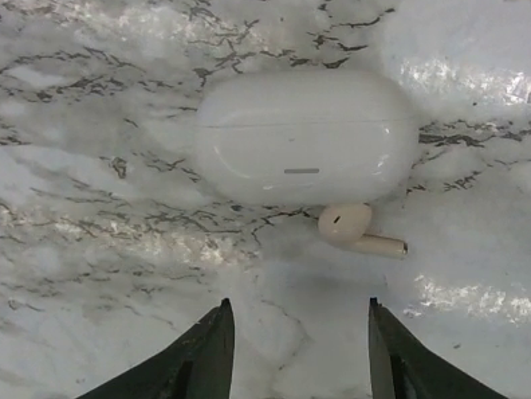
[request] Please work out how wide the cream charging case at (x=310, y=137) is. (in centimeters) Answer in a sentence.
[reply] From the image, the width of the cream charging case at (x=310, y=137) is estimated at 3.9 centimeters.
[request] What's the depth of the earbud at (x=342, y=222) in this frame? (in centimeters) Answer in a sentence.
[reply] The range from the camera to the earbud at (x=342, y=222) is 17.1 centimeters.
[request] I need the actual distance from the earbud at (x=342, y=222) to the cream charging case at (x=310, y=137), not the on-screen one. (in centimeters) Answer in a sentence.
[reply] As the crow flies, the earbud at (x=342, y=222) to the cream charging case at (x=310, y=137) is 3.4 centimeters.
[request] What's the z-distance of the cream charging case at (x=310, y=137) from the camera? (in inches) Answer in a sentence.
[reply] From the viewpoint of this photo, the cream charging case at (x=310, y=137) is 5.8 inches away.
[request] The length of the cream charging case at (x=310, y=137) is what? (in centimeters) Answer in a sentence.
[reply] The actual length of the cream charging case at (x=310, y=137) is close to 6.5 centimeters.
